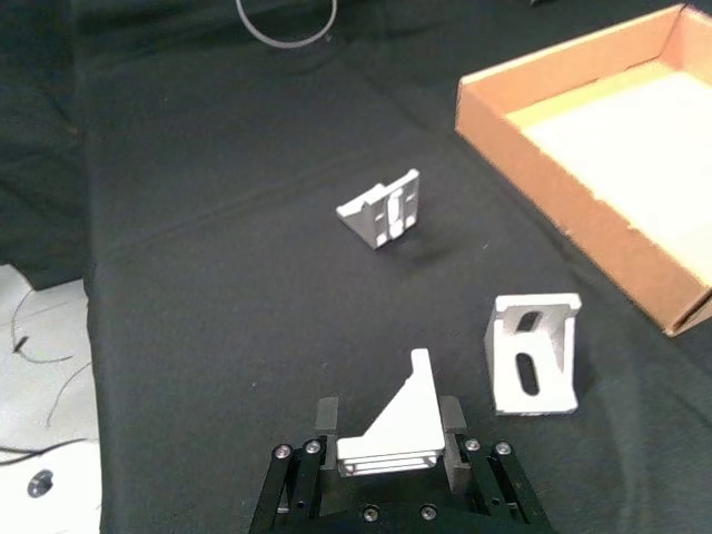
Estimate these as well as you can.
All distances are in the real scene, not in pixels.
d(the spot at x=606, y=265, the spot at x=191, y=399): 23 cm
d(the spot at x=189, y=181, the spot at x=45, y=414): 102 cm
d(the spot at x=39, y=465, the spot at x=36, y=176): 68 cm
